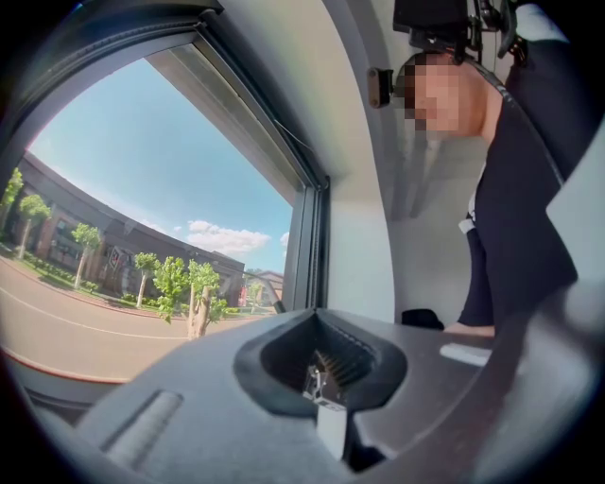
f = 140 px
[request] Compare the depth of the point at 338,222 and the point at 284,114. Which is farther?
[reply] The point at 338,222
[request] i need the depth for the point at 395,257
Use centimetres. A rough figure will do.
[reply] About 133 cm
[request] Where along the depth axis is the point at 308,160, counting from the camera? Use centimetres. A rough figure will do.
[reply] About 55 cm
